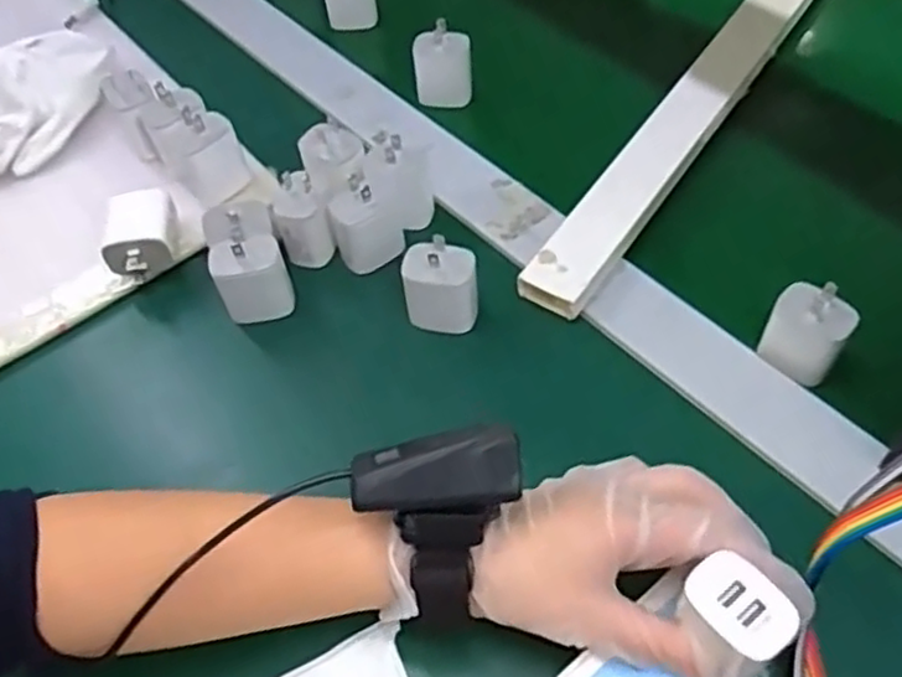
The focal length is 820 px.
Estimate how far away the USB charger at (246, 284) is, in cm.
50.3
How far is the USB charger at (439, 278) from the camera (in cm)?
49.1
